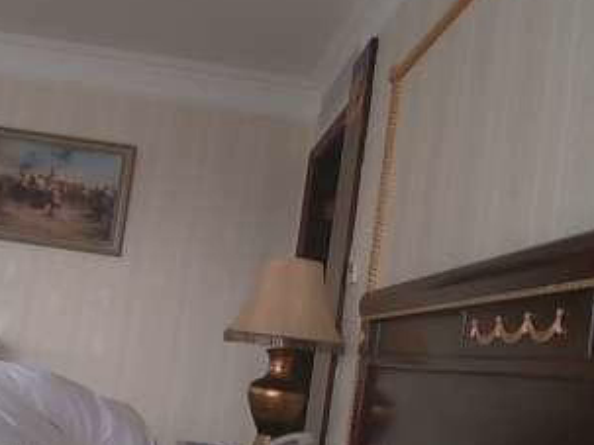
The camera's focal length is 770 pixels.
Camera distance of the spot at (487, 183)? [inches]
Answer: 72.1 inches.
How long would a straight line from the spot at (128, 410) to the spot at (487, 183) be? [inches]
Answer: 41.5 inches.
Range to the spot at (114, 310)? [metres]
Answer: 3.971 metres.
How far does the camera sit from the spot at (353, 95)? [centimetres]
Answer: 328.4 centimetres.
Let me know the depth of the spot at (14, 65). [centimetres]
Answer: 408.3 centimetres.
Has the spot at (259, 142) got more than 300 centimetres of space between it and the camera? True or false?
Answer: True.
